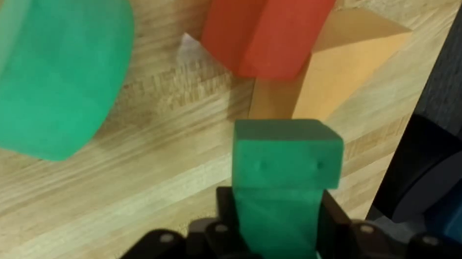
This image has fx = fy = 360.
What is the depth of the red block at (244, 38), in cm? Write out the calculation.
Actual size ≈ 5.4 cm
Opposite edges: (199, 38), (317, 38)
Size in pixels = 317 - 199 = 118 px
Depth = focal length * actual size / size in pixels = 360 * 5.4 / 118 = 16.5 cm
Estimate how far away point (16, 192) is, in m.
0.183
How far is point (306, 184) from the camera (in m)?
0.139
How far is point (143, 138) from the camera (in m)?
0.200
